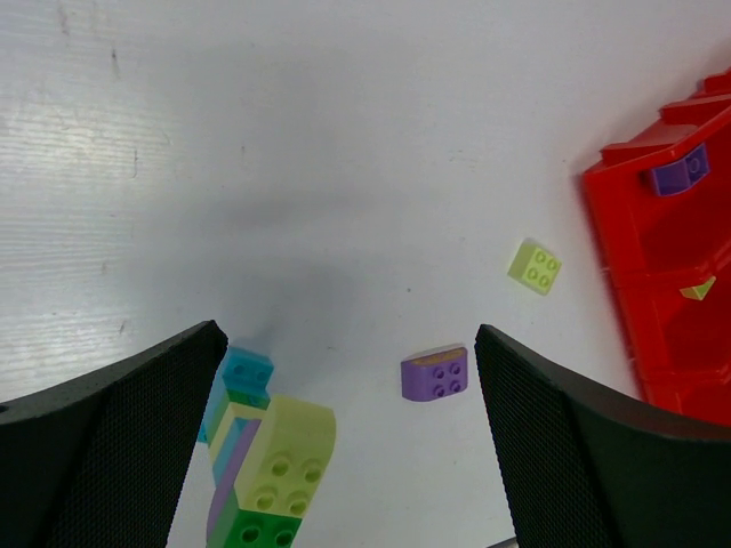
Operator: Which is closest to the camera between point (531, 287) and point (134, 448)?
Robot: Point (134, 448)
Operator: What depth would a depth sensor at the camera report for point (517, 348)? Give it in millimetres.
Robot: Approximately 120 mm
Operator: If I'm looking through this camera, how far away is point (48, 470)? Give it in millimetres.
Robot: Approximately 68 mm
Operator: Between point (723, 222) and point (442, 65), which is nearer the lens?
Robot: Point (442, 65)
